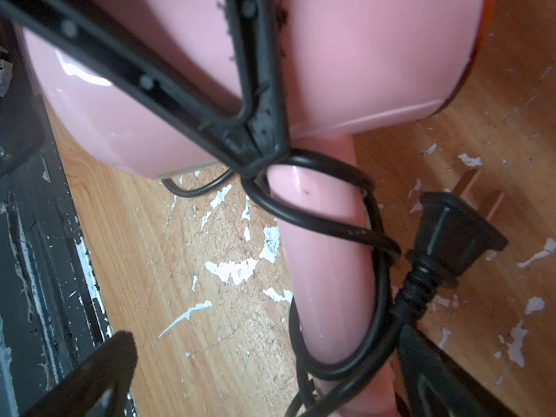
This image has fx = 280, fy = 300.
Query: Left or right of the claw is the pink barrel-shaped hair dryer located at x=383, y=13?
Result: right
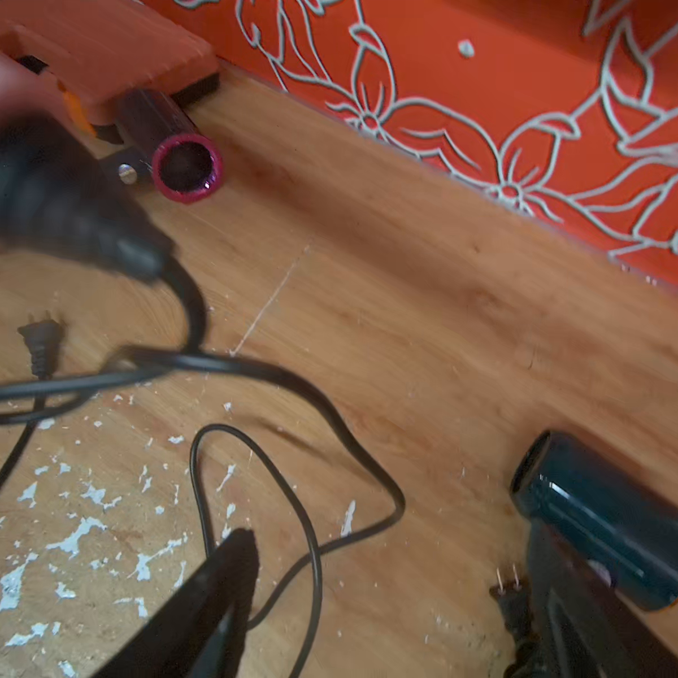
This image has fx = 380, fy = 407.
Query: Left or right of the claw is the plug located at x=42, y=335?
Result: left
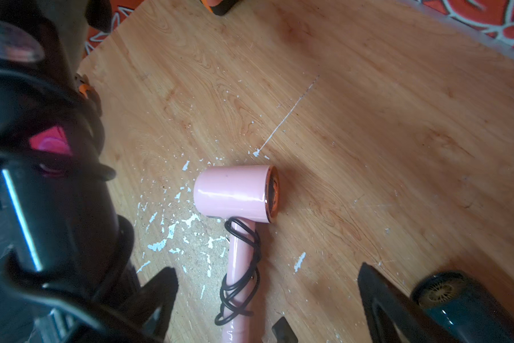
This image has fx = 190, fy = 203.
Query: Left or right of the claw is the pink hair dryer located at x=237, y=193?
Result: left
